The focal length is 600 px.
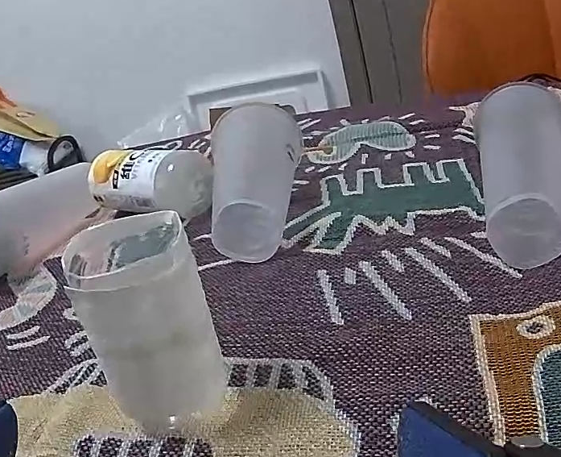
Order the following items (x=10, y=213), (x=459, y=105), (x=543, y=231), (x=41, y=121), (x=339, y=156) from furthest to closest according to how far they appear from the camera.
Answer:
1. (x=41, y=121)
2. (x=459, y=105)
3. (x=339, y=156)
4. (x=10, y=213)
5. (x=543, y=231)

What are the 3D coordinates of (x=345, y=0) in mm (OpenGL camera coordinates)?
(217, 710, -1788)

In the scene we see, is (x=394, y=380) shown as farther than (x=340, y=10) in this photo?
No

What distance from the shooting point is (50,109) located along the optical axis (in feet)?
6.803

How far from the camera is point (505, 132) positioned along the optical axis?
412 mm

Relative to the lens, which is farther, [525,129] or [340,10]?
[340,10]

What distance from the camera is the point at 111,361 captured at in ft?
0.916

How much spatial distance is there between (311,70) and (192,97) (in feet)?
1.339

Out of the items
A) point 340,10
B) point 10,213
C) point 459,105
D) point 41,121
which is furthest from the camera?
point 41,121

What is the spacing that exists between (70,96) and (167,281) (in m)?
1.974

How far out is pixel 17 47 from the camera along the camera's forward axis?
1971 mm

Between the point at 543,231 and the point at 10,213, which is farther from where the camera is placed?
the point at 10,213

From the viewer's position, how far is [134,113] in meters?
2.053

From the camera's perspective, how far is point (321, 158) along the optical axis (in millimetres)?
618

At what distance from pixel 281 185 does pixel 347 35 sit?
4.915ft

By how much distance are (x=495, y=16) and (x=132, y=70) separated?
4.581 ft

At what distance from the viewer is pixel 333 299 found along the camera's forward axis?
1.280 feet

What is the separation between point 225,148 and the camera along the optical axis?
1.656 feet

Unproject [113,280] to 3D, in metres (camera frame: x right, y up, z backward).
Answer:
(-0.075, -0.023, -0.263)

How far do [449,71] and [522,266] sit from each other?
58.7 cm

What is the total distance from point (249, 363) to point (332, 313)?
0.063 meters

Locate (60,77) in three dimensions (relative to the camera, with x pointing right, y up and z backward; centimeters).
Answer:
(-77.5, 55.1, -201.6)

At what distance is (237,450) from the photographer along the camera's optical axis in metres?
0.284
